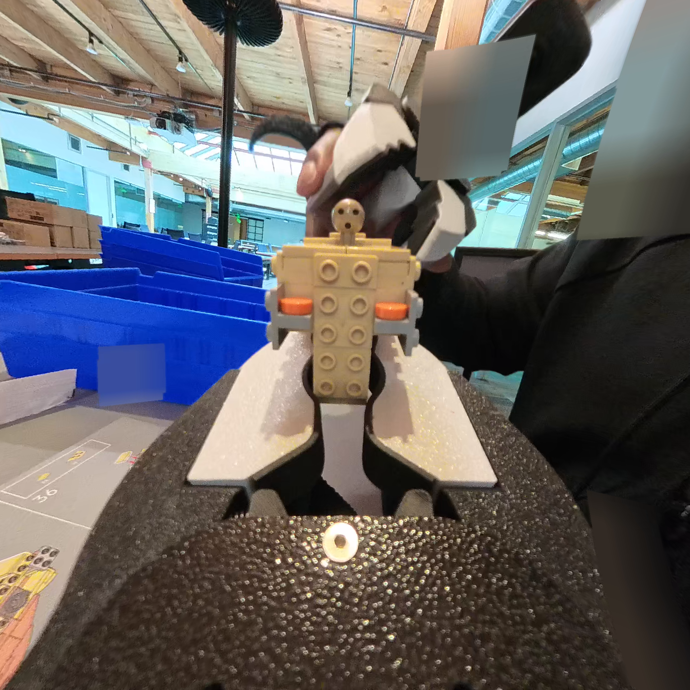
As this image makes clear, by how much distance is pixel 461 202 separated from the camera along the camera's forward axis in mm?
184

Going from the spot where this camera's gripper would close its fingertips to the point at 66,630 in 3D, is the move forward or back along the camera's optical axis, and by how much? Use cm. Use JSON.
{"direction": "back", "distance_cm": 10.0}

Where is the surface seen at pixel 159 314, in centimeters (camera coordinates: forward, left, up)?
(25.8, 16.5, 2.7)

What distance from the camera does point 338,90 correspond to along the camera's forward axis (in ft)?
14.478

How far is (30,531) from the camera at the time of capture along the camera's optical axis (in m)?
0.155

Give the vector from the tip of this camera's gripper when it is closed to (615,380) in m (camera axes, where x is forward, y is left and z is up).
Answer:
(0.090, -0.219, -0.039)

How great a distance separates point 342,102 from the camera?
4.694 m

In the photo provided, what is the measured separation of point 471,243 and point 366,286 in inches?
174.54

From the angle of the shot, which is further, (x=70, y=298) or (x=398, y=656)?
(x=70, y=298)

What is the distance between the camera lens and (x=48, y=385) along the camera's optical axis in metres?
0.249

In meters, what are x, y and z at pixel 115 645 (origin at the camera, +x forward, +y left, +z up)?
(0.039, 0.031, -0.040)

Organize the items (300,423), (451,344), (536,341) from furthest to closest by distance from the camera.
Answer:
(451,344) > (536,341) > (300,423)

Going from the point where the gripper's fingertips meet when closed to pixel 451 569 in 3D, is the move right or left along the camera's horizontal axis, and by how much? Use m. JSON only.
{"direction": "right", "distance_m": 0.018}

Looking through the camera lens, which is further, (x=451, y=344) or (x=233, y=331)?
(x=451, y=344)

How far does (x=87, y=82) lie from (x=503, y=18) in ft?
19.983

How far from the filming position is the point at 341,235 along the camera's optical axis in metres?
0.092

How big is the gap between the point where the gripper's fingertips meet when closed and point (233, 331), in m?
0.154

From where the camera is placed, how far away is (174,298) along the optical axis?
18.01 inches

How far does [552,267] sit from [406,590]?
0.390 meters

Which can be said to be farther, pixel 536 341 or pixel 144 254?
pixel 144 254

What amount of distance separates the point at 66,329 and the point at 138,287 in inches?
8.21

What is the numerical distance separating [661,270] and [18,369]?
1.910 feet

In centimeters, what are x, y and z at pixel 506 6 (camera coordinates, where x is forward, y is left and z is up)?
(178.2, -99.4, 208.2)

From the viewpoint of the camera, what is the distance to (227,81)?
4.083ft

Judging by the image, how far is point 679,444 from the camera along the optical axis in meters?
0.187

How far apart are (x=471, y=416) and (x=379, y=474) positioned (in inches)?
1.14

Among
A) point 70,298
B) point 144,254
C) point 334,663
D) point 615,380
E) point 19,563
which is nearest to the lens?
point 334,663
